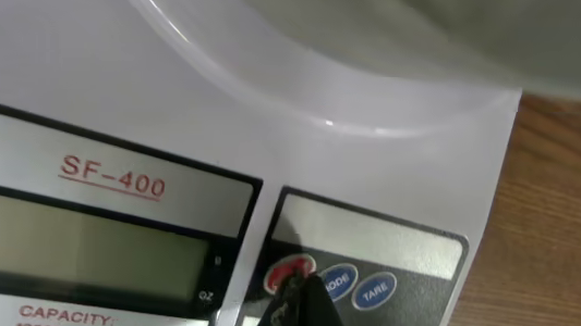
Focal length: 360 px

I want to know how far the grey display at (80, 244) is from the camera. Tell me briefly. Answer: 3.4 in, roughly.
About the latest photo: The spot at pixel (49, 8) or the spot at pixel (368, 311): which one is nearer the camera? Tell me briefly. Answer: the spot at pixel (49, 8)
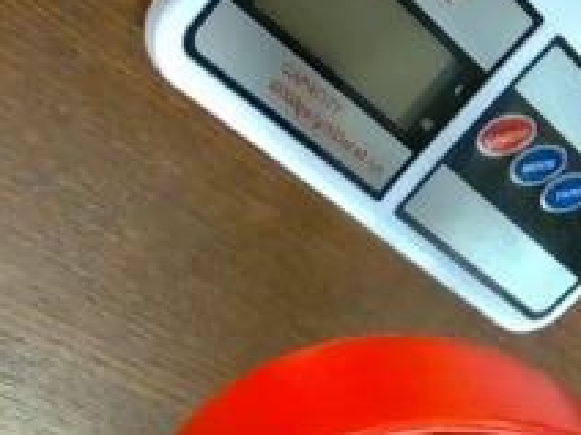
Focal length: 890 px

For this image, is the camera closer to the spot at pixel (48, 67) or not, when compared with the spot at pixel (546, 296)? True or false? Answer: True.
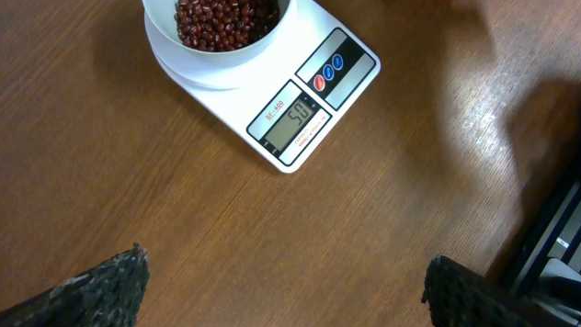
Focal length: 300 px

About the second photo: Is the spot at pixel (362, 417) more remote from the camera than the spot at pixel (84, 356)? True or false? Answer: False.
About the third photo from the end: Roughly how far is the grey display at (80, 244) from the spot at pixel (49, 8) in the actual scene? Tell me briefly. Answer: Around 2.1 in, point to point.
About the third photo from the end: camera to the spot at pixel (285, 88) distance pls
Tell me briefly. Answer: About 3.8 in.
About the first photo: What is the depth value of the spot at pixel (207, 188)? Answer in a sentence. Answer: That's 3.6 in.
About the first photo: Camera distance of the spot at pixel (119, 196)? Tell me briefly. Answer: Approximately 3.4 in.
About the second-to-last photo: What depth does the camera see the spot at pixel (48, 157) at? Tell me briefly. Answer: Looks like 7.7 in.
